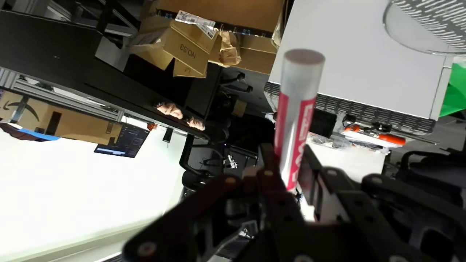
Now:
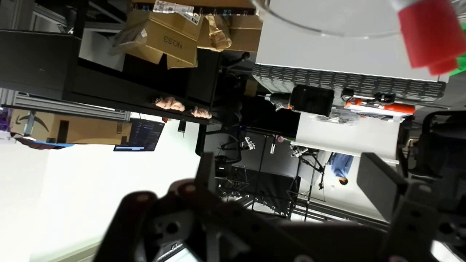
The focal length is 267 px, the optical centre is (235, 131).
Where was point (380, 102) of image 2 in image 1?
[377, 131]
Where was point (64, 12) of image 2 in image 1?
[71, 7]
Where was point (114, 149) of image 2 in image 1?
[95, 150]
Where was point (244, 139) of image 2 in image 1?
[227, 157]
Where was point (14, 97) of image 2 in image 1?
[13, 80]
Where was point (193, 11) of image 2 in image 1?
[214, 25]
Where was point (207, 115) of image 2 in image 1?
[201, 126]
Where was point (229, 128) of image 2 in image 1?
[216, 144]
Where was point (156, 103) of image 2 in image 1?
[158, 107]
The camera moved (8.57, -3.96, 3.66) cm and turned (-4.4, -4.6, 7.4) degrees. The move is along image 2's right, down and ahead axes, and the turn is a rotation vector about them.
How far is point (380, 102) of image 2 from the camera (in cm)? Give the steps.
Same point in image 1: (377, 131)
Lens distortion: small
Without the rotation = (377, 131) rotated by (4.4, 4.6, -7.4) degrees = (404, 89)
Disparity in x = 404 - 380 = 24 px
Pixels from centre = 404 - 235 = 169 px
Depth = (focal length * move right - pixels from centre * move ahead) / disparity = (267 * 8.57 - 169 * 3.66) / 24 = (2288.19 - 618.54) / 24 = 1669.65 / 24 = 69.6 cm
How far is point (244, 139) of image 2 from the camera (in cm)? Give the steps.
Same point in image 1: (227, 157)
Lens distortion: small
Without the rotation = (227, 157) rotated by (4.4, 4.6, -7.4) degrees = (250, 136)
Disparity in x = 250 - 244 = 6 px, too small to triangulate
Estimated depth ≈ 333.6 cm
